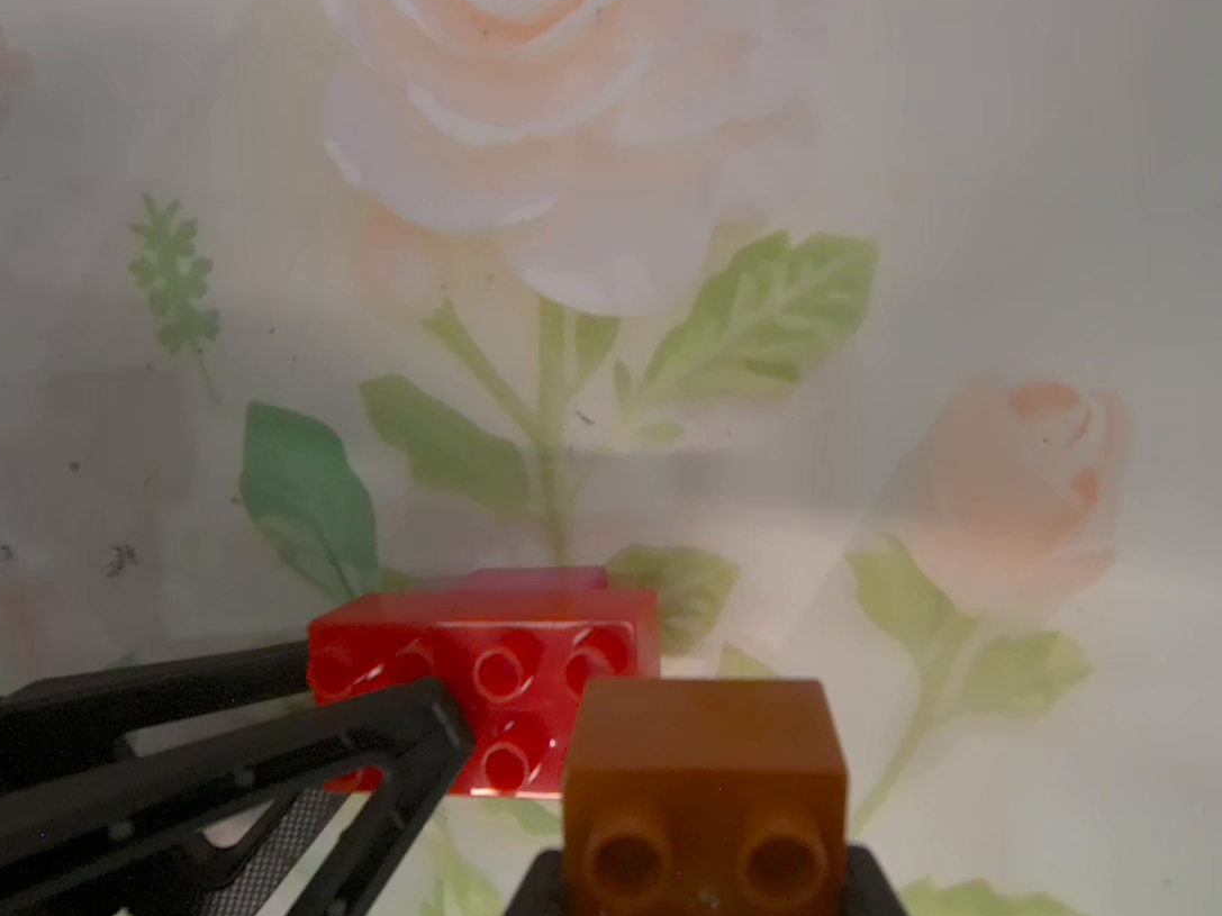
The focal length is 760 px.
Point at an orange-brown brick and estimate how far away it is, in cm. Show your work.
Pixel: (708, 768)
Edges: (564, 858), (844, 858)
Apparent span = 844 - 564 = 280 px
Real span ≈ 3.1 cm
Distance = focal length * real span / apparent span = 760 * 3.1 / 280 = 8.4 cm
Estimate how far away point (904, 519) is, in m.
0.165
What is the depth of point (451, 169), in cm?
17.4
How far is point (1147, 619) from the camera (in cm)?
16.0
